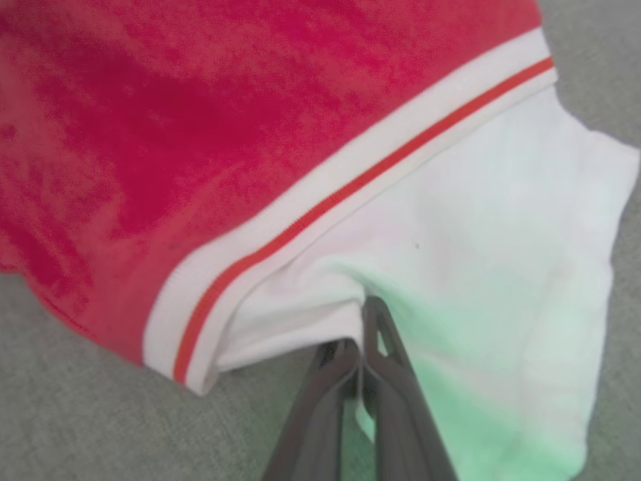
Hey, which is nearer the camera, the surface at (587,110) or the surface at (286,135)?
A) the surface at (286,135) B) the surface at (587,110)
A
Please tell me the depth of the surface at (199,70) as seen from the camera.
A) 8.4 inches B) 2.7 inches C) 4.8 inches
C
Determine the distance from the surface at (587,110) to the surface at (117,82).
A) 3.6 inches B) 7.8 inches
B
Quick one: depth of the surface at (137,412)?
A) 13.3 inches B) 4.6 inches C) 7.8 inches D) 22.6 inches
B
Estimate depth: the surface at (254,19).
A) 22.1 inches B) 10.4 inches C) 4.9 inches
C
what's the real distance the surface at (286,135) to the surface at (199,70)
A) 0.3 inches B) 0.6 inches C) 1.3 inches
C
